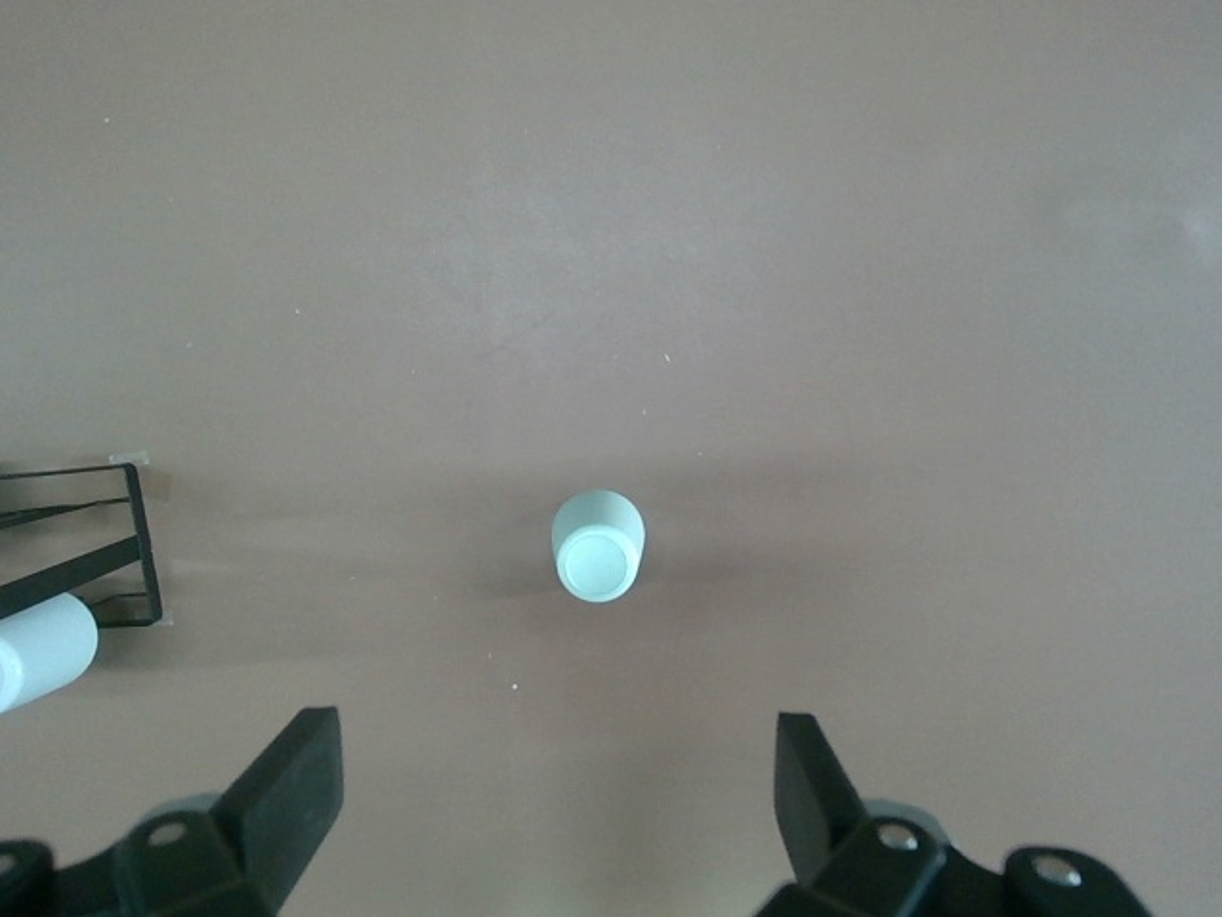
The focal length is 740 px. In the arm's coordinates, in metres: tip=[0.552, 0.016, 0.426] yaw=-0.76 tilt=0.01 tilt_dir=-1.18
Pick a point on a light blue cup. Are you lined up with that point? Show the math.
Light blue cup: at (596, 526)
Spot straight below the gripper: (592, 472)
Error right in the image ≈ 0.004 m
Error up in the image ≈ -0.027 m
Image right, in the arm's axes = (cos(yaw), sin(yaw)) = (cos(-0.76), sin(-0.76)) = (0.725, -0.689)
Image up, in the arm's axes = (-sin(yaw), cos(yaw)) = (0.689, 0.725)
Move = error right × image right + error up × image up = 0.004 × (0.725, -0.689) + (-0.027) × (0.689, 0.725) = (-0.016, -0.022) m
Target = tip + move = (0.552, 0.016) + (-0.016, -0.022) = (0.536, -0.006) m
Length of the move = √((-0.016)² + (-0.022)²) = 0.027 m
Lined up (within 0.02 m)? 0.027 ≥ 0.02, so no
